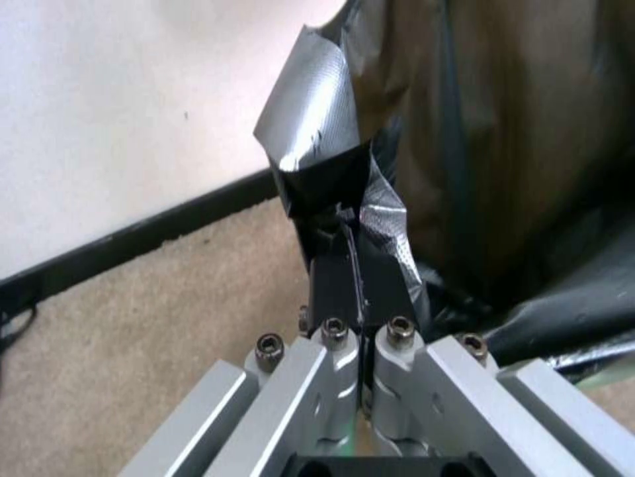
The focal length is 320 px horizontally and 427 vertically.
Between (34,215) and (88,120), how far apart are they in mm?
148

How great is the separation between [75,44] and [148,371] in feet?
1.063

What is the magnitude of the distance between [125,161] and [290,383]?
0.493 m

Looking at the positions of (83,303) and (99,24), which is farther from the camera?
(83,303)

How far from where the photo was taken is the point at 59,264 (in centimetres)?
51.9

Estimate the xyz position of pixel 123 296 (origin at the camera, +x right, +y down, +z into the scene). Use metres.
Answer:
(-0.312, 0.067, 0.517)

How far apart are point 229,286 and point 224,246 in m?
0.066

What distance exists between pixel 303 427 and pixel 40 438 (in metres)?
0.515

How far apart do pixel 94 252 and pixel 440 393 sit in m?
0.599

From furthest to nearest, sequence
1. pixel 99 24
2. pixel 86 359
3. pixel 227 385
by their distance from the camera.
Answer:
pixel 86 359
pixel 99 24
pixel 227 385

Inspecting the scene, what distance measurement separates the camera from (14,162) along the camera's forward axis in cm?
42.0

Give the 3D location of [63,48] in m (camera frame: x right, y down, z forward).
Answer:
(-0.299, -0.171, 0.374)

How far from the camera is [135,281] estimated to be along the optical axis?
52.9 cm

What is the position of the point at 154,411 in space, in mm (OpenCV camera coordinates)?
(-211, 166, 417)

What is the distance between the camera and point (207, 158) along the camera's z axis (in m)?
0.517

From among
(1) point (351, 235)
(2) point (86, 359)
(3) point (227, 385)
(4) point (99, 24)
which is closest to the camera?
(3) point (227, 385)

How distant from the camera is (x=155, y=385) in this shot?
0.434 m

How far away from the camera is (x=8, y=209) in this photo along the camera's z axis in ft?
1.470

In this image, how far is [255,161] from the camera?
551 mm

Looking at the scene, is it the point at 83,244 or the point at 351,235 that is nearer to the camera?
the point at 351,235

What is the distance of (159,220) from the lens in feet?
1.781

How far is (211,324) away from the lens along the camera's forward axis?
1.548ft

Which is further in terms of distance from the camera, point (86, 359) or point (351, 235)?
point (86, 359)
